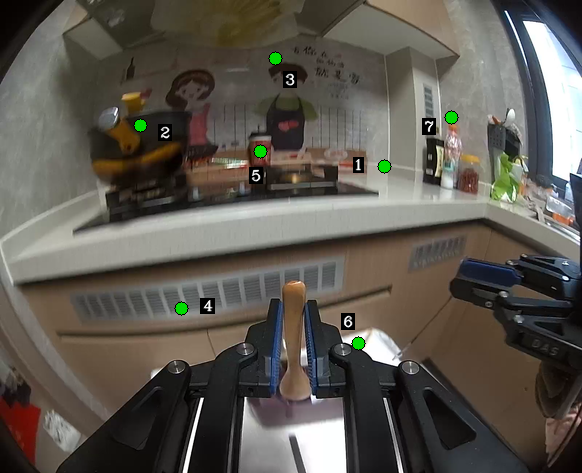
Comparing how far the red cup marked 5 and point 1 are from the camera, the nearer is the red cup marked 5.
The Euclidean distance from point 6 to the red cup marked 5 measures 70cm.
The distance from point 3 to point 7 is 84cm.
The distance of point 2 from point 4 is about 39cm.
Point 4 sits 37cm from the camera.
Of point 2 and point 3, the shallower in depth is point 2.
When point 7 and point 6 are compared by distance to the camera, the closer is point 6.
